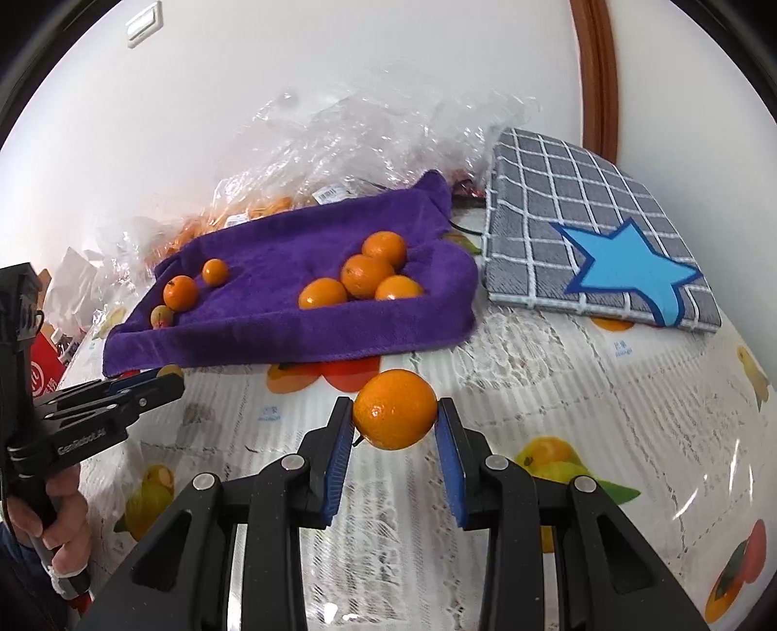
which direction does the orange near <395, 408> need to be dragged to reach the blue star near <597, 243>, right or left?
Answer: Right
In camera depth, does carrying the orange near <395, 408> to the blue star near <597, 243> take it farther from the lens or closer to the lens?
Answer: Farther
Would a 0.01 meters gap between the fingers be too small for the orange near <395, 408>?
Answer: Yes
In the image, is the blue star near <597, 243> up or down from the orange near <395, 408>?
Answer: Up
